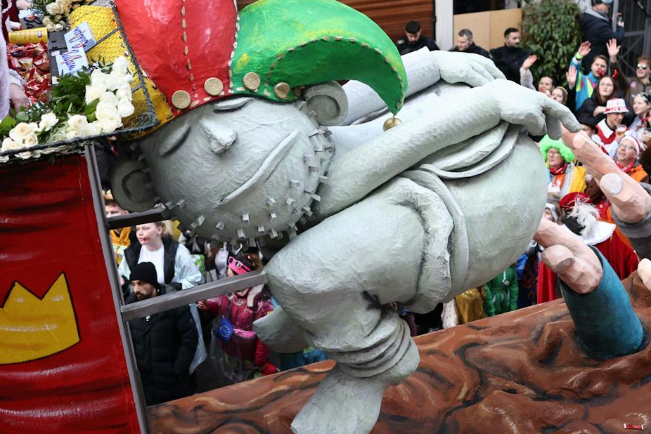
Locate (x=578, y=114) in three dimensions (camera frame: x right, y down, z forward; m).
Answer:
(2.15, -0.87, 7.56)

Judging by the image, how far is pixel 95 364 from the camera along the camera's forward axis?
2693 mm

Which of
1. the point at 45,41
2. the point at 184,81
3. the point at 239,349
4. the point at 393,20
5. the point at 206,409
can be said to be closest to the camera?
the point at 184,81

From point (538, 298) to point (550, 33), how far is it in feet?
20.0

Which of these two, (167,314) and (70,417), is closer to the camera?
(70,417)

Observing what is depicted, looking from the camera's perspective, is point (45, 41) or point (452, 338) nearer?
point (45, 41)

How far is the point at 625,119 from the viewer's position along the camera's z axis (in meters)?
6.84

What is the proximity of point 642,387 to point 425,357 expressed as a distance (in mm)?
1015

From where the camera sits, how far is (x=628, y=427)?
3.79 m

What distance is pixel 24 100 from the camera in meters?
2.90

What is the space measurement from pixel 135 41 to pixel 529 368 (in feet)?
8.07

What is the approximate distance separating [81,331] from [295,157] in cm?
78

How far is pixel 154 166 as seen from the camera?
2.89 m

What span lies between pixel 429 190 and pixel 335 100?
1.36ft

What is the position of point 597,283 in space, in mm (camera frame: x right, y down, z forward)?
(1194, 295, 3931)

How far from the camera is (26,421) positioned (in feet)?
8.86

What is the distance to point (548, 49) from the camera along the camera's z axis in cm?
1075

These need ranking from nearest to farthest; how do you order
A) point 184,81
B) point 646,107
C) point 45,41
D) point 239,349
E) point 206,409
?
point 184,81 → point 45,41 → point 206,409 → point 239,349 → point 646,107

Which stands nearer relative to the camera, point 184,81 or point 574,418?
point 184,81

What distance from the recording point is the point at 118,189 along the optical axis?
296cm

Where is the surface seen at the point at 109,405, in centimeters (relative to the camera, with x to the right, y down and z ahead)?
(-61, 54, 275)

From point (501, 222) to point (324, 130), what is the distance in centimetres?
65

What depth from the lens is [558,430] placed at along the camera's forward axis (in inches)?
151
